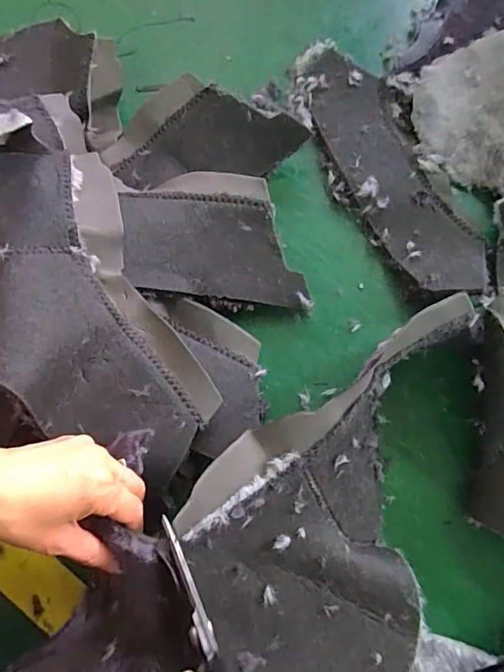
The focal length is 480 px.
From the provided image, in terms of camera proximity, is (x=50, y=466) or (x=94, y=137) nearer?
(x=50, y=466)

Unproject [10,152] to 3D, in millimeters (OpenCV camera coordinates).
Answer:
(-210, -160, 420)

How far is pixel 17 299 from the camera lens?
0.36 metres

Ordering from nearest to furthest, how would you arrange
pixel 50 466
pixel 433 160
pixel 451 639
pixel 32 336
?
pixel 50 466
pixel 32 336
pixel 451 639
pixel 433 160

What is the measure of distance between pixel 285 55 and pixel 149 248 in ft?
0.98

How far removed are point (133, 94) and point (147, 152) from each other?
11.7 cm

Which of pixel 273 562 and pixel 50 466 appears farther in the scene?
pixel 273 562

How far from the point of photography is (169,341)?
42.3 cm

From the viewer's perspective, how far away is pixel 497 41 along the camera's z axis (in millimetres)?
523

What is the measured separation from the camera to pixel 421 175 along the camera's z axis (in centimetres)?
51.5

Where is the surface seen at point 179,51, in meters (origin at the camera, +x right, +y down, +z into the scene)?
(-0.086, -0.338, 0.572)

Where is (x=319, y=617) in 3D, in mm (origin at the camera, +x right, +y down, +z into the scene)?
(54, 223, 382)

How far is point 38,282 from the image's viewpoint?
378mm

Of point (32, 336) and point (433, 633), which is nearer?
point (32, 336)

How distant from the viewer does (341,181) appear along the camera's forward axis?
1.692 ft

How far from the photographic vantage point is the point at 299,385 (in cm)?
47.3

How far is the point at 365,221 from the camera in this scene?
505mm

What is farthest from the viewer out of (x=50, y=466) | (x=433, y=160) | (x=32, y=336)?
(x=433, y=160)

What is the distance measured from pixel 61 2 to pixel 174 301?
1.464 ft

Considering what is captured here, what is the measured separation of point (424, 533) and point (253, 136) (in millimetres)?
421

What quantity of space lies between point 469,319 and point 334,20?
1.363 ft

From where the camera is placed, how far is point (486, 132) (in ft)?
1.66

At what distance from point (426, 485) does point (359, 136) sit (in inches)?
14.35
